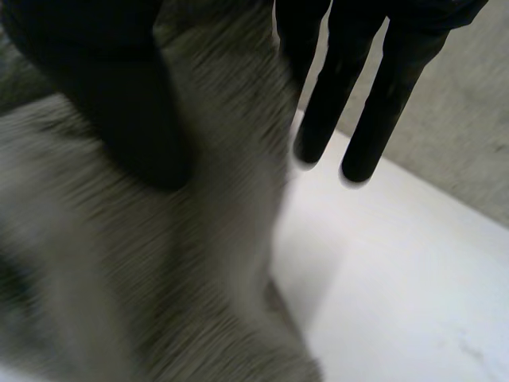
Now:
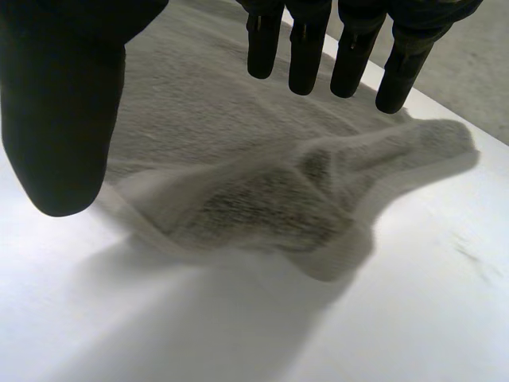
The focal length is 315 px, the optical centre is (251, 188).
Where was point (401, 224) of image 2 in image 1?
[404, 327]
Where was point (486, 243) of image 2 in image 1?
[481, 330]
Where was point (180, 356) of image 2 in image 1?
out of view
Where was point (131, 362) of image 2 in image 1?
out of view
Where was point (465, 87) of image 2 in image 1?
[418, 150]
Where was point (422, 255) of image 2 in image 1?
[433, 363]
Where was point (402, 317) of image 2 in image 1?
out of view
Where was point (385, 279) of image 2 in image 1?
out of view
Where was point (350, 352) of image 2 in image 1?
out of view
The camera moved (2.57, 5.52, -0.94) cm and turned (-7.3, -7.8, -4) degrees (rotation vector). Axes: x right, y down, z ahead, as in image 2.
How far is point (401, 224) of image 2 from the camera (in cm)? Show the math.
Match in image 1: (404, 327)
Lens distortion: small
Corrected for the turn = (404, 327) rotated by (7.3, 7.8, 4) degrees = (442, 302)
Disparity in y = 302 - 224 = 78 px
Pixels from centre = 302 - 188 = 114 px
Depth = (focal length · move down - pixels from centre · move ahead) / disparity = (315 · 5.52 - 114 · (-0.94)) / 78 = (1738.8 - (-107.16)) / 78 = 1845.96 / 78 = 23.7 cm
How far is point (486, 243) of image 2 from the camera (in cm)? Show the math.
Match in image 1: (481, 330)
Lens distortion: small
Corrected for the turn = (481, 330) rotated by (7.3, 7.8, 4) degrees = (529, 315)
Disparity in y = 315 - 243 = 72 px
Pixels from centre = 315 - 188 = 127 px
Depth = (focal length · move down - pixels from centre · move ahead) / disparity = (315 · 5.52 - 127 · (-0.94)) / 72 = (1738.8 - (-119.38)) / 72 = 1858.18 / 72 = 25.8 cm
